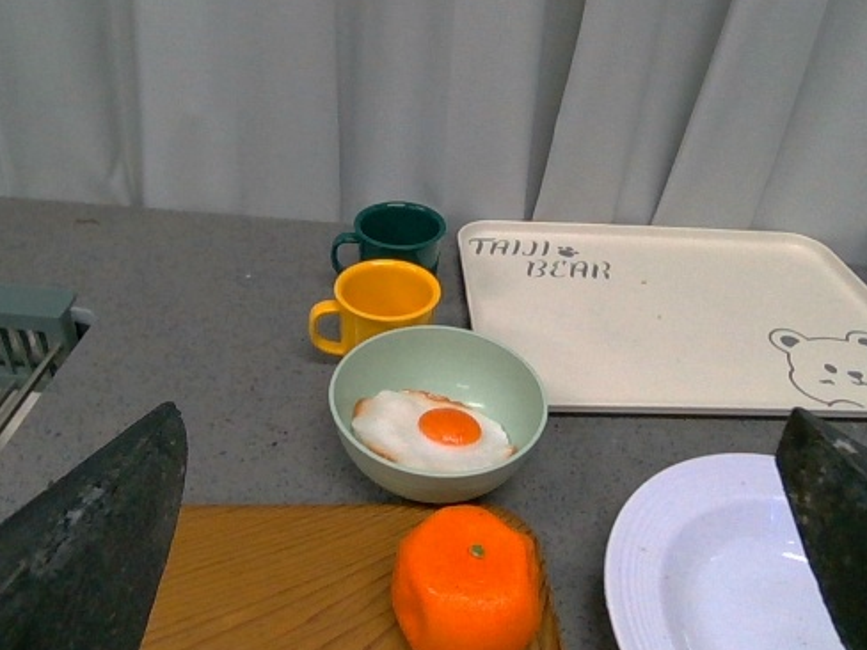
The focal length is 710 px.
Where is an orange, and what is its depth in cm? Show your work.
Position in the image: (468, 588)
Opposite edges: (391, 590), (540, 590)
Apparent span = 540 - 391 = 149 px
True span ≈ 7.0 cm
Depth = focal length · true span / apparent span = 710 · 7.0 / 149 = 33.4 cm
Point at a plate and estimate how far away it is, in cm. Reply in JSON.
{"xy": [715, 592], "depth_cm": 39.0}
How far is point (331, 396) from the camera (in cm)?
42.5
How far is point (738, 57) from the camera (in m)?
0.611
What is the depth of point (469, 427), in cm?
46.0
